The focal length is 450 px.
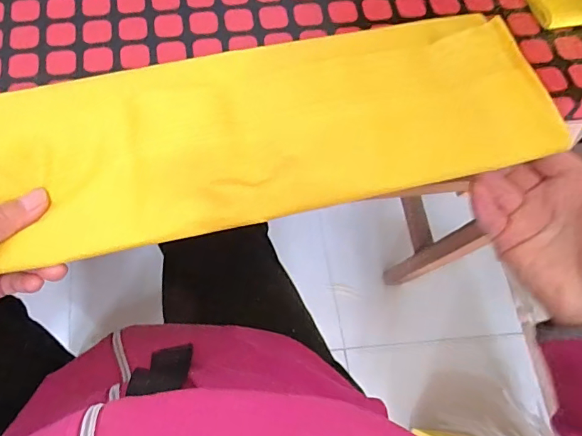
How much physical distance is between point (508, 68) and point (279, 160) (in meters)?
0.156

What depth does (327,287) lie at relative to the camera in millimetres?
1045

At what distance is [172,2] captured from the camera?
33.1 cm

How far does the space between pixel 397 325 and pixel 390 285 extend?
0.295 feet

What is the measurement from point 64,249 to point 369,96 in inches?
8.42

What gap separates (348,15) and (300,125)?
12.2 centimetres

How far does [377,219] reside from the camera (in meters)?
1.104

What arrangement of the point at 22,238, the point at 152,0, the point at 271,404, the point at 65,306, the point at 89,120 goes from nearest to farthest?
the point at 271,404, the point at 22,238, the point at 89,120, the point at 152,0, the point at 65,306

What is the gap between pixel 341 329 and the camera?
3.355 ft

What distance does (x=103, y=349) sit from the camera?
35.5 cm

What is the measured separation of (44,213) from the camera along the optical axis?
25.4cm

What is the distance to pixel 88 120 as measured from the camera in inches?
10.76

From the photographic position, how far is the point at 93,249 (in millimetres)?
250

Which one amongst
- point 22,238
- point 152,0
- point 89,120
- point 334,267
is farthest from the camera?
point 334,267

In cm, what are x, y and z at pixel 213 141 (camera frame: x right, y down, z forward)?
(-4.7, -4.6, 26.8)

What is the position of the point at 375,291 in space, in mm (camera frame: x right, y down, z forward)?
(181, 166, 1078)

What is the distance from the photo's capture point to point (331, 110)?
29.4cm

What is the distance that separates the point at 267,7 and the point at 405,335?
2.890 feet

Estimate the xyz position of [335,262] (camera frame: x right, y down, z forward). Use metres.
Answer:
(0.093, 0.101, 1.063)

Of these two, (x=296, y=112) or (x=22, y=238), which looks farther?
(x=296, y=112)

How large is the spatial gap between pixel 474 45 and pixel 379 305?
815mm

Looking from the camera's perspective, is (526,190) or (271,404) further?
(526,190)

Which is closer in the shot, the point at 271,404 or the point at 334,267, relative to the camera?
the point at 271,404
